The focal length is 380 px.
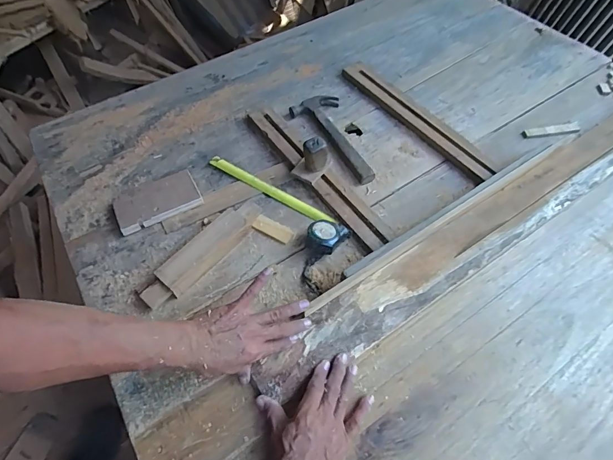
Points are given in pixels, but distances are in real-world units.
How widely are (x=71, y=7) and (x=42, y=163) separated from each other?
1.146m

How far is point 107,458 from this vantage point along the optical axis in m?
1.084

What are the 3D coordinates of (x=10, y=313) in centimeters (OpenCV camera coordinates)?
(-25.6, 7.2, 32.5)

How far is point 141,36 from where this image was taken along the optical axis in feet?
6.317

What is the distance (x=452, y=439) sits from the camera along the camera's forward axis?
1.634 ft

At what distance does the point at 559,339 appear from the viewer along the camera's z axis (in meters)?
0.571

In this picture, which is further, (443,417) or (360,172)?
(360,172)

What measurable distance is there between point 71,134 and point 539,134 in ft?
3.440

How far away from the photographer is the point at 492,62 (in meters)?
0.970

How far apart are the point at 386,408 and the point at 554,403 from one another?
233mm

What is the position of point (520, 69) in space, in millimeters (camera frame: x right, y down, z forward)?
(541, -406, 954)

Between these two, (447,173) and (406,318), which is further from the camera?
(447,173)

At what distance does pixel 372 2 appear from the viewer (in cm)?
113.8

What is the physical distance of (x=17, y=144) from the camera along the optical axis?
1.747 meters

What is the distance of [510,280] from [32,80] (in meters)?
2.322

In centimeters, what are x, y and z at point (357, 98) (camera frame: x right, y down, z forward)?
(12.1, -31.2, 89.7)

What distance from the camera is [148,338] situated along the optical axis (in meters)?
0.410

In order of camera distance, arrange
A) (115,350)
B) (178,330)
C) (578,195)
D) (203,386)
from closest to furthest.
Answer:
(115,350), (178,330), (203,386), (578,195)

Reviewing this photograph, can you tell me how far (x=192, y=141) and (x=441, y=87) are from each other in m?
0.597

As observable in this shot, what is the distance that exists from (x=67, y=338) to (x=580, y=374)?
653mm

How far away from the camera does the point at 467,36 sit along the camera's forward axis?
102.6 centimetres

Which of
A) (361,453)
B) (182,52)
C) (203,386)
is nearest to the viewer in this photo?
(361,453)

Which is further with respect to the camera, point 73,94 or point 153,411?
point 73,94
